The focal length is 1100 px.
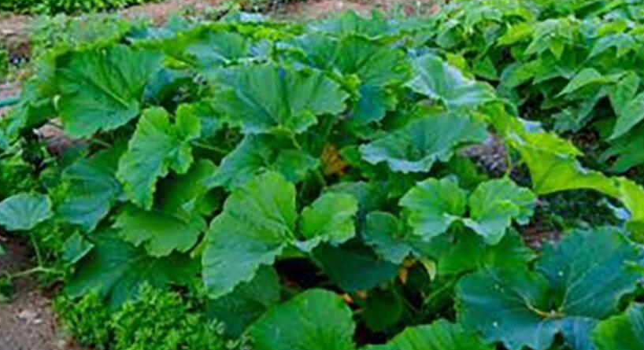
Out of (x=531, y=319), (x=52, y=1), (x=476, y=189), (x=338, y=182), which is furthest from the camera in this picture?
(x=52, y=1)

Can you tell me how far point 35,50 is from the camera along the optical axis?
188 inches

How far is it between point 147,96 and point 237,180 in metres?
0.58

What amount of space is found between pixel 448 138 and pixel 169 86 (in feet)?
2.88

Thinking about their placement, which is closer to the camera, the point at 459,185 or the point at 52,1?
the point at 459,185

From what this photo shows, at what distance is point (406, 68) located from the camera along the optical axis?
2757mm

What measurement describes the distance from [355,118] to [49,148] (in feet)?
3.98

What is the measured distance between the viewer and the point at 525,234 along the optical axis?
2.82m

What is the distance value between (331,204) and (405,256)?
18 centimetres

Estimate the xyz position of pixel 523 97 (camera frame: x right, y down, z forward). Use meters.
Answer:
(0.66, -0.25, 3.59)

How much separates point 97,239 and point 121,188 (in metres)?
0.15

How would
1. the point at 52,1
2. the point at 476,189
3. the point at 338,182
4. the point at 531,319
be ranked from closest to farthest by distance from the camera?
the point at 531,319 → the point at 476,189 → the point at 338,182 → the point at 52,1

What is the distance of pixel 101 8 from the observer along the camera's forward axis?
7954mm

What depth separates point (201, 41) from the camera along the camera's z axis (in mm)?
3111

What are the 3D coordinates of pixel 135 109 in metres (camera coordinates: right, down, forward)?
(-0.46, -0.16, 2.82)

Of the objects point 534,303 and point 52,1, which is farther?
point 52,1

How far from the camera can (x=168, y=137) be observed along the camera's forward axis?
8.58ft

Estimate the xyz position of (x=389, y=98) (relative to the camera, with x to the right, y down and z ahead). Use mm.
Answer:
(165, -187, 2698)

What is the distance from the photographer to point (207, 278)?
2.08 meters

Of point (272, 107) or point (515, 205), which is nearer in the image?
point (515, 205)

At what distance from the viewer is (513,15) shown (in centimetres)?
387

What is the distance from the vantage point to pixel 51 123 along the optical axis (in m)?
3.61

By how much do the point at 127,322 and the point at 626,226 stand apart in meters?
1.15
